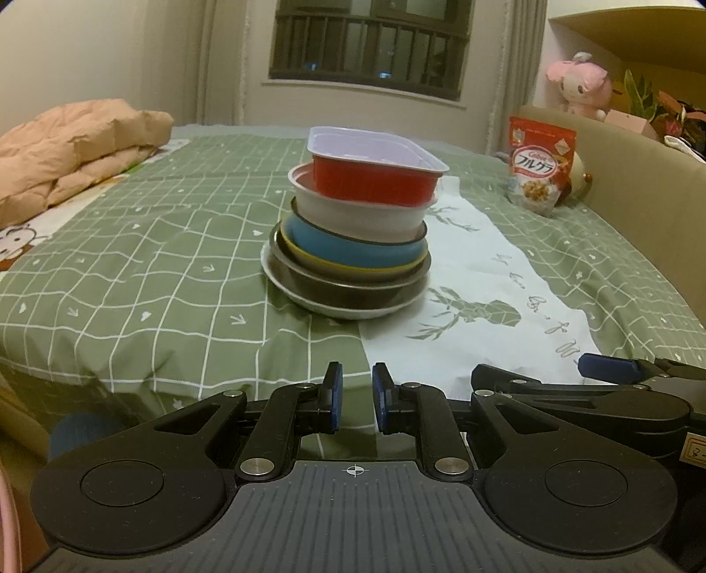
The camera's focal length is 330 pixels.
| shallower of the surface at (129,208) and the surface at (376,467) | The surface at (376,467). |
| the surface at (562,484) distance from lens | 0.047 m. |
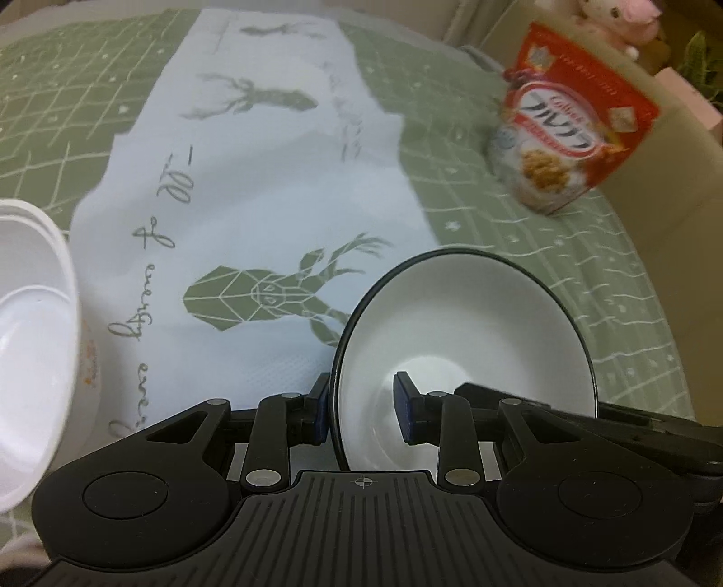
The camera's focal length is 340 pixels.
| shallower of the surface at (424,151) and the surface at (516,342) | The surface at (516,342). |
| the surface at (613,94) distance from lens | 0.289 m. |
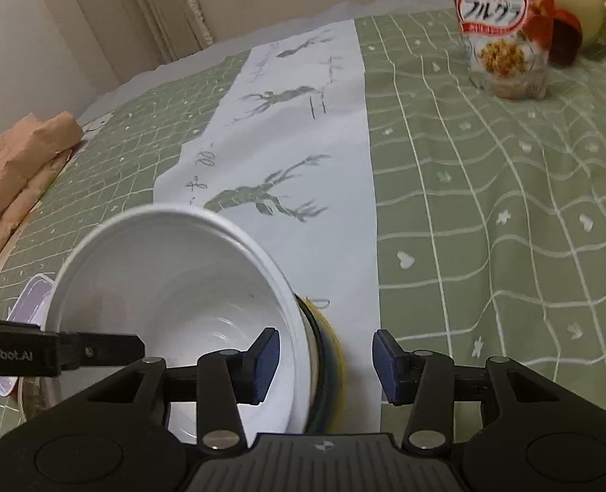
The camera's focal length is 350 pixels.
| shallower of the surface at (600,354) and the surface at (312,283) | The surface at (600,354). |
| the surface at (185,246) distance from lens | 0.172 m. |
